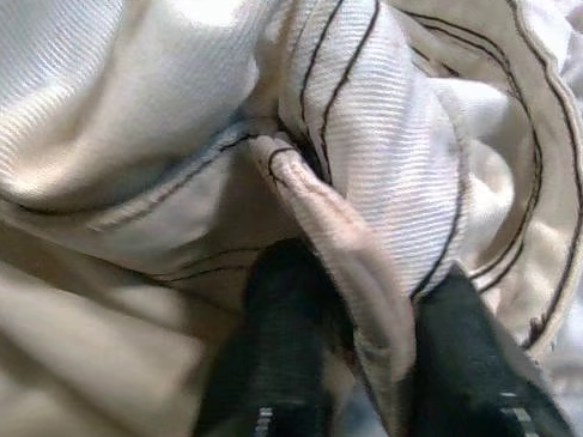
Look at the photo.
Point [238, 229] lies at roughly 9.2 cm from the camera.
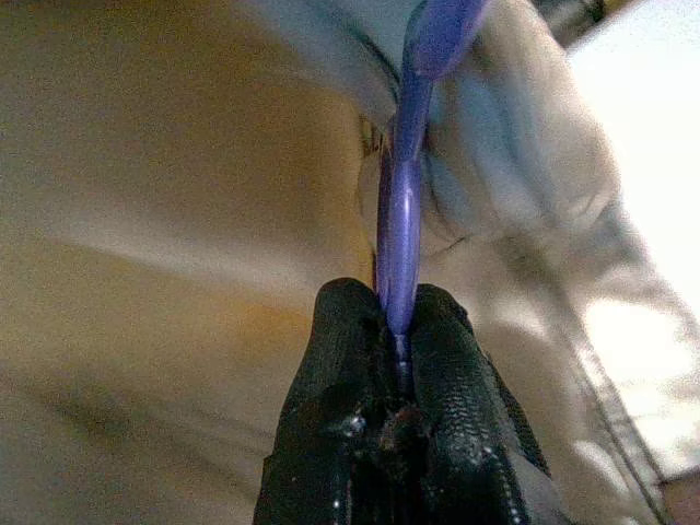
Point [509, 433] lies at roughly 6.0 cm from the camera.
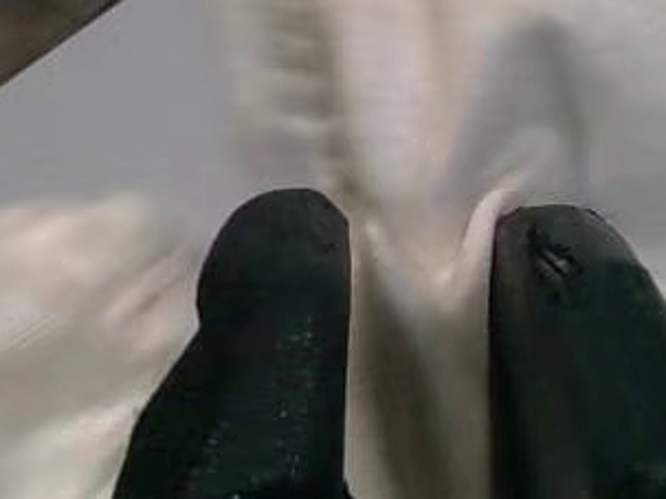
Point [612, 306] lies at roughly 7.2 cm from the camera.
